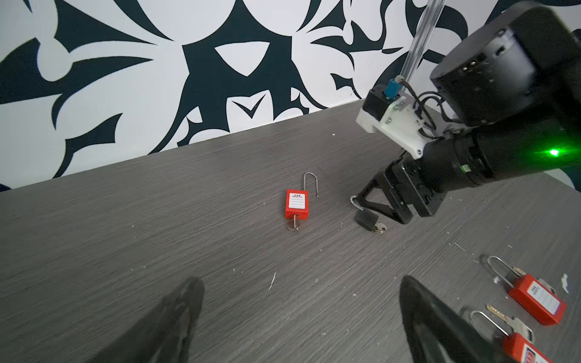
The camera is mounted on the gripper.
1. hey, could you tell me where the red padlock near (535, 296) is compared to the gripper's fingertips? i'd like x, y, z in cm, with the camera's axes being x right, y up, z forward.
(32.4, -10.8, 18.2)
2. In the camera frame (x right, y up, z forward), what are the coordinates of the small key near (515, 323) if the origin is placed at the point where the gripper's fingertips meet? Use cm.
(29.0, -13.7, 17.6)
